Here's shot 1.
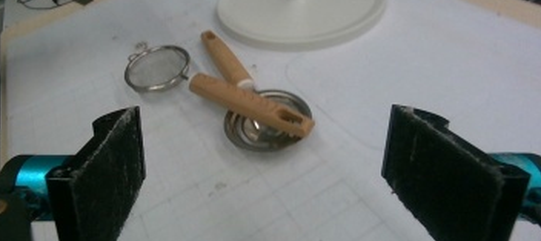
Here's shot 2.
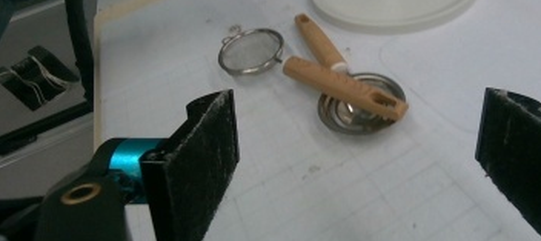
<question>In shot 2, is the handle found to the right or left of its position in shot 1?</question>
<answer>right</answer>
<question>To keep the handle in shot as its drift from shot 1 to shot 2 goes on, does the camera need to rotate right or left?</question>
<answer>right</answer>
